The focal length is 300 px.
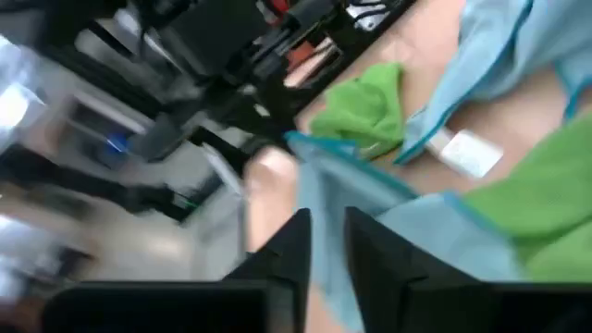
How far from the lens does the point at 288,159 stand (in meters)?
0.593

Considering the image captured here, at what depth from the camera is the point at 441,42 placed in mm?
434

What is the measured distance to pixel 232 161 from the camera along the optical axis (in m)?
0.701

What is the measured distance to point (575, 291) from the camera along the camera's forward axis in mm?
34

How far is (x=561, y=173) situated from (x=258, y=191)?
0.483m

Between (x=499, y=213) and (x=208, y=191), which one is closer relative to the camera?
(x=499, y=213)

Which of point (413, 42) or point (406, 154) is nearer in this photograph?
point (406, 154)

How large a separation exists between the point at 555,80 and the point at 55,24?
0.406 meters

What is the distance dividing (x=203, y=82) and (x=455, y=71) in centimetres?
28.7

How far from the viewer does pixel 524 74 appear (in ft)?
0.981

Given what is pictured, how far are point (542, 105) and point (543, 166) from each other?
80 millimetres

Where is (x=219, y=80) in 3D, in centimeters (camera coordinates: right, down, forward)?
(-5.6, -6.4, 21.4)

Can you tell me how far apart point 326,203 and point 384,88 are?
257 millimetres

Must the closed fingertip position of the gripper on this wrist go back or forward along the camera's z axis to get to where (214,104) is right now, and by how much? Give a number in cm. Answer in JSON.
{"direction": "forward", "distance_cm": 10.7}

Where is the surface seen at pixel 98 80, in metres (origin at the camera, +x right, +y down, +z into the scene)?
(-0.361, -0.160, 0.538)

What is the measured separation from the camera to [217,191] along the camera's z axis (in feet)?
2.545

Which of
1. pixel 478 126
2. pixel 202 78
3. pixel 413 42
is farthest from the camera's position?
pixel 413 42

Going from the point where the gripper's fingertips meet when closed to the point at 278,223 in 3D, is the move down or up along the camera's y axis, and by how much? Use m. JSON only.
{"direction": "down", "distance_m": 0.074}

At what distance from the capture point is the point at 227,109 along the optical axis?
21.6 cm

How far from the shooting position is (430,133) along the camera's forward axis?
0.340 m

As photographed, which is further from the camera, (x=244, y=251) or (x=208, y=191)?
(x=208, y=191)

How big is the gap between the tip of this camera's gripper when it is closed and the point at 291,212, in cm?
39.6

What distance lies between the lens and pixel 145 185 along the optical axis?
749mm

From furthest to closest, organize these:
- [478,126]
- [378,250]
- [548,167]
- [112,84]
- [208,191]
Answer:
[208,191], [112,84], [478,126], [548,167], [378,250]

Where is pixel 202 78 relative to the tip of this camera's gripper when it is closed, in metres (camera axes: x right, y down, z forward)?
(-0.077, -0.082, 0.098)

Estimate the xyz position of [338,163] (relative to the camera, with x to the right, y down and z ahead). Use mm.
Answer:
(33, -5, 246)

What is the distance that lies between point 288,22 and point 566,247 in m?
0.257
